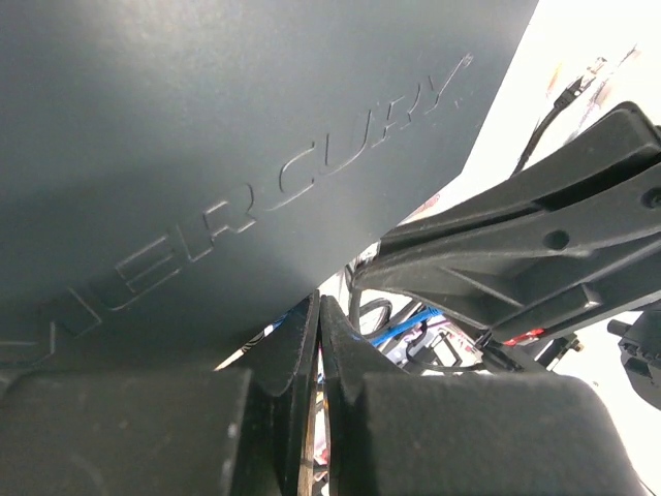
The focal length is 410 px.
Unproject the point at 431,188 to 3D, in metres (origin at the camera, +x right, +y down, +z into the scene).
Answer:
(0.044, -0.025, 0.162)

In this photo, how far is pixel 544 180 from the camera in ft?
0.549

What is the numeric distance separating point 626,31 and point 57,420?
1.332ft

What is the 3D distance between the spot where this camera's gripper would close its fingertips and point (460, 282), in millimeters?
80

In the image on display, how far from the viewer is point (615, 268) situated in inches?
6.36

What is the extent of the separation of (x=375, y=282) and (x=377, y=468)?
0.156 m

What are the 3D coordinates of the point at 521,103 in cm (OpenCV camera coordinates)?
(11.7, -8.7, 23.5)

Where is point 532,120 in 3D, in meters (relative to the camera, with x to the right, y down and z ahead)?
(0.145, -0.091, 0.278)

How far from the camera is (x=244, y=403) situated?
3.2 centimetres

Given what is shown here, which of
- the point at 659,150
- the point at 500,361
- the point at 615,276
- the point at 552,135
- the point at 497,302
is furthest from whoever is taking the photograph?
the point at 500,361

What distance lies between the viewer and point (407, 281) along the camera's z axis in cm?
18.8

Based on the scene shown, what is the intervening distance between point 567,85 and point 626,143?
15.7 centimetres

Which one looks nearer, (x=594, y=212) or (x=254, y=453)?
(x=254, y=453)

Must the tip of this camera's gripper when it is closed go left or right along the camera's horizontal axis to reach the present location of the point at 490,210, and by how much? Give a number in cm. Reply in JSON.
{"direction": "right", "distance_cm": 7.3}

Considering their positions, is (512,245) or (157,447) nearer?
(157,447)

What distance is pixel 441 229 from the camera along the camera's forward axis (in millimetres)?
175

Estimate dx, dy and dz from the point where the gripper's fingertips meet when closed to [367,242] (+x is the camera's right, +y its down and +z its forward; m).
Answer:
(0.018, -0.022, 0.002)

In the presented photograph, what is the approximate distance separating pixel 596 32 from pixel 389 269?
0.689 ft

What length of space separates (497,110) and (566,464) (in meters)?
0.223

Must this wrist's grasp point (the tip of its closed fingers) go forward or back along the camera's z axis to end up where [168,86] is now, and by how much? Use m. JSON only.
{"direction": "back", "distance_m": 0.091}

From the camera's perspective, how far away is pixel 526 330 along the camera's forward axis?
0.193 meters

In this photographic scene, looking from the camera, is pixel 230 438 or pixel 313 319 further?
pixel 313 319

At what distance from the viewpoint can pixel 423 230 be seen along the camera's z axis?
17.5 centimetres

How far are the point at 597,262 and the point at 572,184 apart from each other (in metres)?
0.033

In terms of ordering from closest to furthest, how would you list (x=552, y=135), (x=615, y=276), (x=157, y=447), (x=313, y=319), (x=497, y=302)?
1. (x=157, y=447)
2. (x=313, y=319)
3. (x=615, y=276)
4. (x=497, y=302)
5. (x=552, y=135)

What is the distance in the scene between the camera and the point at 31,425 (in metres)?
0.031

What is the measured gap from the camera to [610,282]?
0.173 metres
